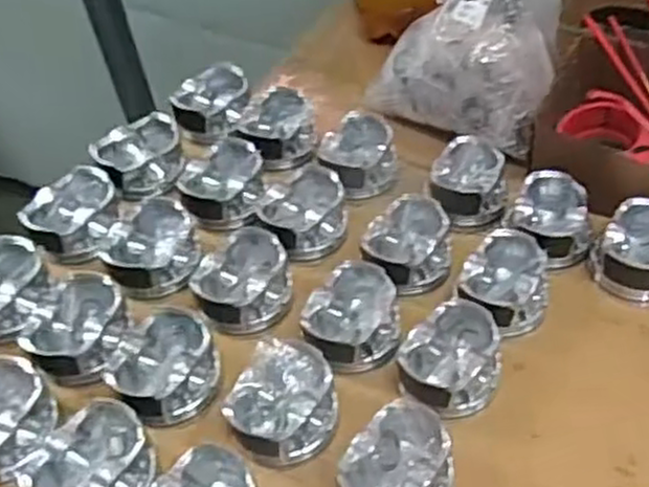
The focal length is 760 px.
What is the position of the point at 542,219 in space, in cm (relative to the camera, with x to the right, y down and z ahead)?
(20.5, -2.3, 69.9)

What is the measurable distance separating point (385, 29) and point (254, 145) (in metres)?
0.295

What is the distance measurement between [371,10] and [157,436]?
22.41 inches

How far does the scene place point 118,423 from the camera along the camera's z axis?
1.839ft

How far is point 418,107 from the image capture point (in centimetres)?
80.0

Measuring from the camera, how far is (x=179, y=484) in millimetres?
520

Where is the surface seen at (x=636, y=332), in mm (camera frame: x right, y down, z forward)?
(258, 73, 605)

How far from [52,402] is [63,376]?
3.7 cm

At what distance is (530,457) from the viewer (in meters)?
0.548

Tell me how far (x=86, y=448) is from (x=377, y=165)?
35.9 centimetres

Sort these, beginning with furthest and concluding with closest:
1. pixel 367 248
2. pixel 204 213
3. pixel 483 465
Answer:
1. pixel 204 213
2. pixel 367 248
3. pixel 483 465

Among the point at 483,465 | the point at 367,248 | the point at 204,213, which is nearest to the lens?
the point at 483,465

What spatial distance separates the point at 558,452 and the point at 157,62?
117.8cm

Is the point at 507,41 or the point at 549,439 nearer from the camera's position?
the point at 549,439

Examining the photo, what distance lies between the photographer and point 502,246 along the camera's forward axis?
64.7 cm

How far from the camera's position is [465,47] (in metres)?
0.750

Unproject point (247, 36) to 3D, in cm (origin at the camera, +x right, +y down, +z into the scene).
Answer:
(-13.8, -38.6, 147.2)

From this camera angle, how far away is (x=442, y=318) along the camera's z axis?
1.944ft

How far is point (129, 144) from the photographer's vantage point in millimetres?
785

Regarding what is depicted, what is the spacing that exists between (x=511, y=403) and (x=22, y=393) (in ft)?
1.223

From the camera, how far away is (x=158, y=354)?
61.1 cm

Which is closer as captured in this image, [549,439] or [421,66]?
[549,439]

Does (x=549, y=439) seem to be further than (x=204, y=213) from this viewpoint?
No
